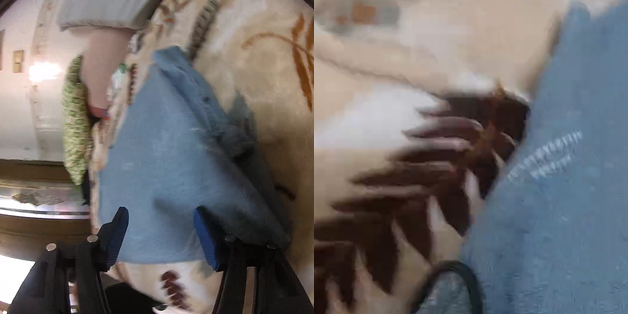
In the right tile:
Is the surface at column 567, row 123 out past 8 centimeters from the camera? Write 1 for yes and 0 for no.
1
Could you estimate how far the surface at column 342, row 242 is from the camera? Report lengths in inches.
5.7 inches
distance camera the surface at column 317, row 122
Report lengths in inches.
7.0 inches
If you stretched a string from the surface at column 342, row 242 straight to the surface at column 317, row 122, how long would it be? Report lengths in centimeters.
6.8 centimeters
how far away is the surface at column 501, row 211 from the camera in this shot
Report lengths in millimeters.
132 millimeters
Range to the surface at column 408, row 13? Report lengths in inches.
9.2 inches
